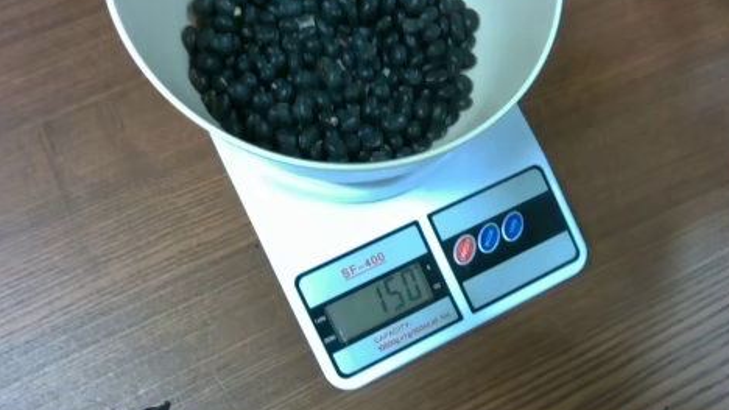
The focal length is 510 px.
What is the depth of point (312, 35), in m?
0.235
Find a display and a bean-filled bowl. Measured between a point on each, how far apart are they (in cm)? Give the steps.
Display: pixel (399, 292), depth ≈ 25.5 cm
Bean-filled bowl: pixel (345, 74), depth ≈ 23.4 cm
Difference in the image plane ≈ 10.5 cm
Depth difference = 25.5 − 23.4 = 2.1 cm
Distance = √(difference in the image plane² + depth difference²) = √(10.5² + 2.1²) = 10.7 cm
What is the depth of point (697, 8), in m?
0.326
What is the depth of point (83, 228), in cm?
25.6
